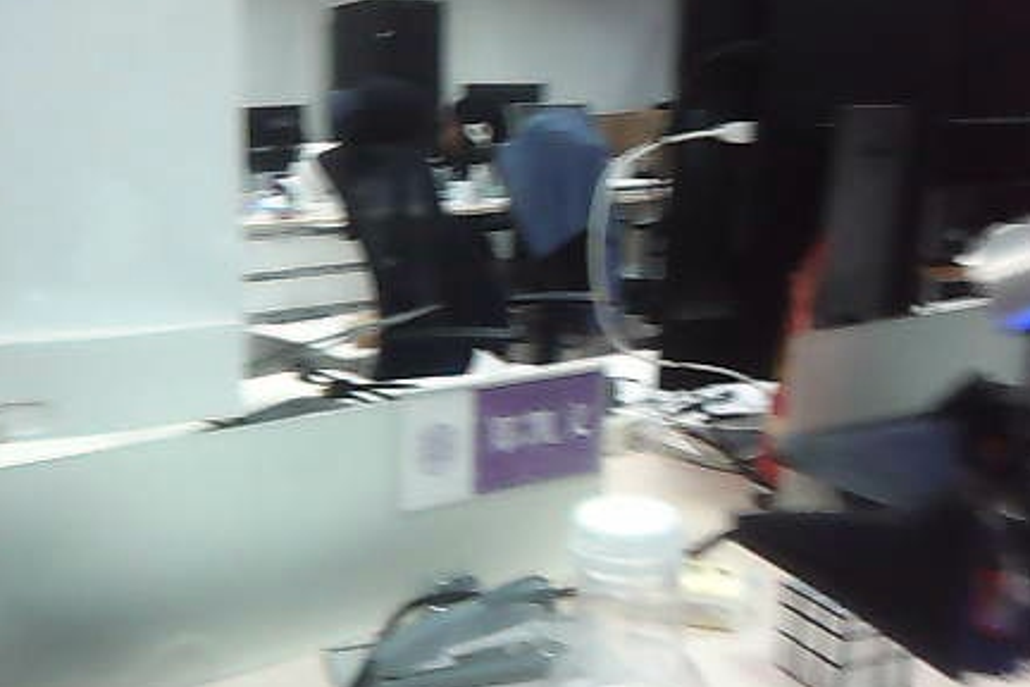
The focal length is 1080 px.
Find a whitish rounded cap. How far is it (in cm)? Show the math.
Position in the image: (630, 537)
Opposite edges: (573, 539), (685, 539)
Size in pixels = 685 - 573 = 112 px
Real size ~ 4.2 cm
Distance from the camera = focal length * real size / size in pixels = 1080 * 4.2 / 112 = 40.5 cm
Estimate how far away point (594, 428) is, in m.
0.814
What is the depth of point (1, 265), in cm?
73.4
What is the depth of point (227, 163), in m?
0.772
